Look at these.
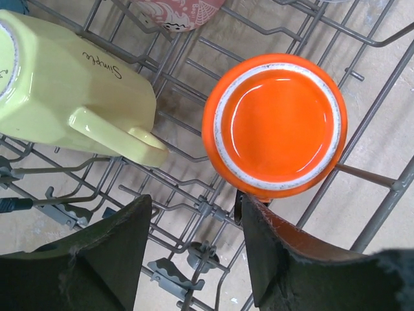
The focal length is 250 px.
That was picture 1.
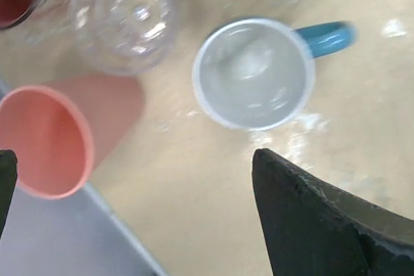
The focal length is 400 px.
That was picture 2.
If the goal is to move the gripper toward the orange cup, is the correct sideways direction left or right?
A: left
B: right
A
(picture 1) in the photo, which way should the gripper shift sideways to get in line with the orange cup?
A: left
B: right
B
